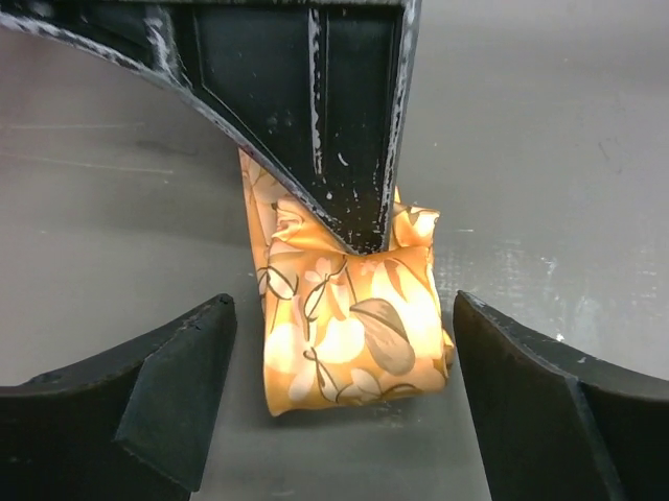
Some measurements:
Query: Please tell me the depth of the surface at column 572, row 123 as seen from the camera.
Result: 181 mm
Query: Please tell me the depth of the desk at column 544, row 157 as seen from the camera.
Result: 176 mm
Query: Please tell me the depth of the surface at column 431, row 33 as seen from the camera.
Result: 193 mm
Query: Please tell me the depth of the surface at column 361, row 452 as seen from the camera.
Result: 141 mm
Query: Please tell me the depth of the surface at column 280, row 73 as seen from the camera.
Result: 106 mm
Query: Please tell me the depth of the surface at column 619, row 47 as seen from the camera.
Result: 194 mm
